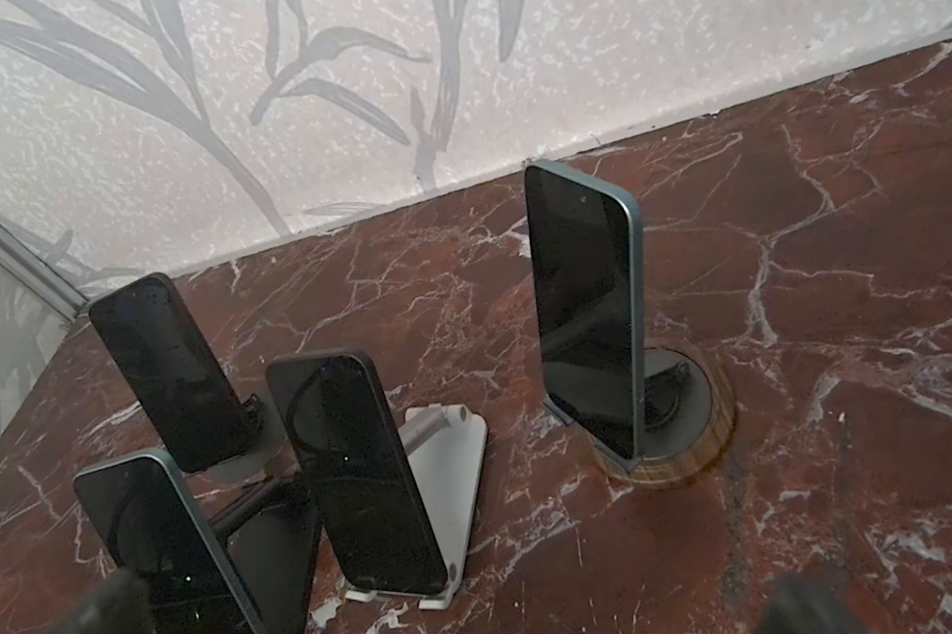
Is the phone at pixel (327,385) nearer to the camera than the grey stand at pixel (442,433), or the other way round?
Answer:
the phone
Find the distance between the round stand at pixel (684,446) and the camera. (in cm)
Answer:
36.4 cm
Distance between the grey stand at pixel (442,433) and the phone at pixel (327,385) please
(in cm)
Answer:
12.8 cm
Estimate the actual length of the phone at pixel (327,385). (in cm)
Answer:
14.8 cm
